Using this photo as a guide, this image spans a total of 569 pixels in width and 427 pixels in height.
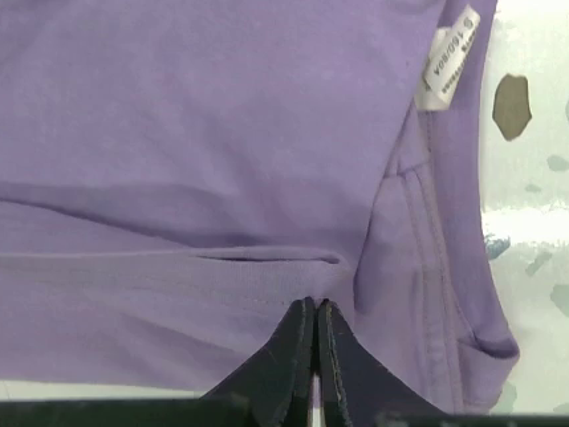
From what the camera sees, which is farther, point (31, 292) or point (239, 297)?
point (31, 292)

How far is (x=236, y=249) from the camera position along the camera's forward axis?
17.7cm

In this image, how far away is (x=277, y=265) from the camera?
17.5cm

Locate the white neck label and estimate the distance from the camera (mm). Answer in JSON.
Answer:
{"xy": [450, 57], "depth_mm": 153}

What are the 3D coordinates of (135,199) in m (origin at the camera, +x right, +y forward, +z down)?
(-0.052, 0.190, -0.005)

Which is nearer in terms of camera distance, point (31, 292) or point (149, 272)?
point (149, 272)

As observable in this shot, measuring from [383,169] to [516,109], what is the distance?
0.05 m

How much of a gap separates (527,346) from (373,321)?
0.201 ft

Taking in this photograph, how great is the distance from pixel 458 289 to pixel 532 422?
156 mm

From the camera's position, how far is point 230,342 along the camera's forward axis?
0.624 ft

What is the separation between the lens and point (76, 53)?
18.3 centimetres

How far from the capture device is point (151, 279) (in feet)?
0.62

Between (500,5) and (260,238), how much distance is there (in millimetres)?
107

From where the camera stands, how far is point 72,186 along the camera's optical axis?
0.637ft

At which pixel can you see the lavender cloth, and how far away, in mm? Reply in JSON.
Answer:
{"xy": [178, 123], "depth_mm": 181}

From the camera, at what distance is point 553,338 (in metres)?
0.18

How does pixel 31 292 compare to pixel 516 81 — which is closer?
pixel 516 81

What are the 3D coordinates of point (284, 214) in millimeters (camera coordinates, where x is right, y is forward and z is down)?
(0, 176, 0)

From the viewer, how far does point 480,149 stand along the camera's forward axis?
17.3 cm
